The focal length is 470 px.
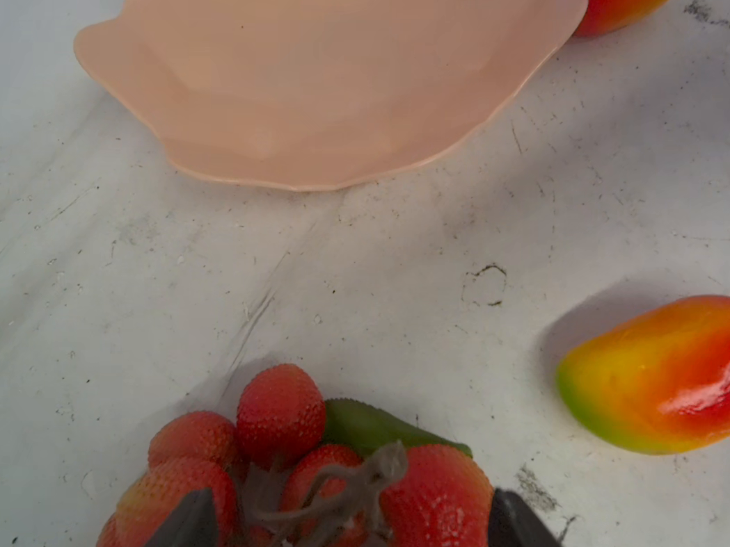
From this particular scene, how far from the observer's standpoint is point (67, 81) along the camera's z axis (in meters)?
0.311

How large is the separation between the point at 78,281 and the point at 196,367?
0.087 meters

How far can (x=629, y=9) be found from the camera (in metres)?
0.255

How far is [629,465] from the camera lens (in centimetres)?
19.8

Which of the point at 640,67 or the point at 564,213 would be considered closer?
the point at 564,213

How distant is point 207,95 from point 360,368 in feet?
0.550

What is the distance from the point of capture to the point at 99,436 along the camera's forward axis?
0.731 feet

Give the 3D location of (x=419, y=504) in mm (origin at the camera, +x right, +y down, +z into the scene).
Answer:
(16, 65, 146)

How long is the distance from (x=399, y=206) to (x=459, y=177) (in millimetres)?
37

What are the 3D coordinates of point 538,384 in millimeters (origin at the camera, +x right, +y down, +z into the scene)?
(76, 45, 212)

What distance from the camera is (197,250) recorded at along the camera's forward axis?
253 mm

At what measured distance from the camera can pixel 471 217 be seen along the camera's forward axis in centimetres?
24.5

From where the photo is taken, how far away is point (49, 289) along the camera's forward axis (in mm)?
254

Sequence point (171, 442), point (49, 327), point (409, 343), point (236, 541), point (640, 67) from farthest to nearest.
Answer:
point (640, 67) → point (49, 327) → point (409, 343) → point (171, 442) → point (236, 541)

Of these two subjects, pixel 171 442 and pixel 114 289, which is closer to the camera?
pixel 171 442

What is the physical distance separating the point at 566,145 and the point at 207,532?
0.797 ft

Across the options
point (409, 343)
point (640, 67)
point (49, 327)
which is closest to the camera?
point (409, 343)

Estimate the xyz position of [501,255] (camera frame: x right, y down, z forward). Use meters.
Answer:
(0.067, -0.009, 0.236)

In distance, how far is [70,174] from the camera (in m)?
0.282

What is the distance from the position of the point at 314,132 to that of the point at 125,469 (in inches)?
7.19

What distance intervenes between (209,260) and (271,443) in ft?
0.353

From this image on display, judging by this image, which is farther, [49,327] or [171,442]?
[49,327]

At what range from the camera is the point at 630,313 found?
21.9 centimetres
